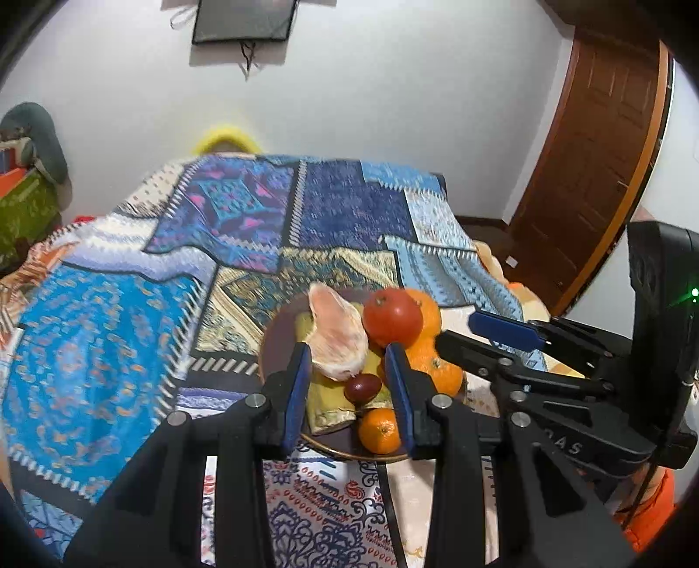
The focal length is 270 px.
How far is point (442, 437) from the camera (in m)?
0.06
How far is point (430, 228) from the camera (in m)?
0.46
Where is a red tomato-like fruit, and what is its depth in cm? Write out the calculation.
Position in the image: (392, 316)
Edge pixels: (362, 316), (422, 318)
Span in pixels = sqrt((422 - 362)^2 + (318 - 316)^2) = 60 px
Physical span: about 4.7 cm
Distance from the camera = focal length * physical span / span in pixels = 270 * 4.7 / 60 = 21.1 cm
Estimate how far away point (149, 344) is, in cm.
19.1
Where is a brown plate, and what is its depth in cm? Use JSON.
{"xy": [343, 442], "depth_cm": 16.8}
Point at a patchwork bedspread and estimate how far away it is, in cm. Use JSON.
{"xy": [139, 314], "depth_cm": 20.6}
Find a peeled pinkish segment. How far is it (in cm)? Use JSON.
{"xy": [338, 342], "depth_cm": 18.6}
